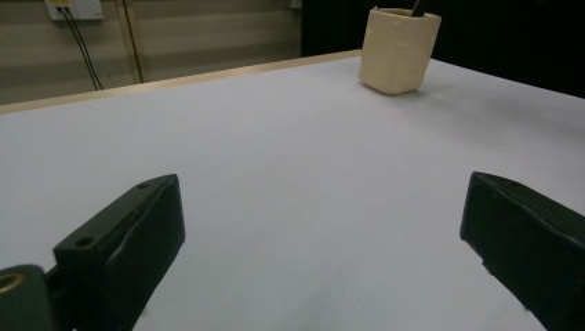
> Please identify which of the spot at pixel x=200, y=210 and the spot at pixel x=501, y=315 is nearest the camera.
the spot at pixel x=501, y=315
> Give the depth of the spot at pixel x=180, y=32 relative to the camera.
139.8 centimetres
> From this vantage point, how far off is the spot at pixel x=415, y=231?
22.2 centimetres
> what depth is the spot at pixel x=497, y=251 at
7.8 centimetres
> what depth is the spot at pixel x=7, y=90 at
109.0 centimetres
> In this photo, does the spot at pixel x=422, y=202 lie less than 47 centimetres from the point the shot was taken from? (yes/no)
yes
